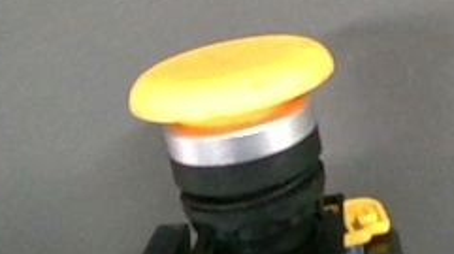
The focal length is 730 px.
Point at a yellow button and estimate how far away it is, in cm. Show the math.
Location: (230, 83)
Endpoints: (131, 100), (331, 67)
Apparent size = sqrt((331 - 131)**2 + (100 - 67)**2) = 203 px
True size ~ 3.8 cm
Depth = focal length * true size / apparent size = 730 * 3.8 / 203 = 13.7 cm
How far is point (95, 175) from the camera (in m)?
0.207
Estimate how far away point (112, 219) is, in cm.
20.9
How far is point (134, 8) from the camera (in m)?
0.199
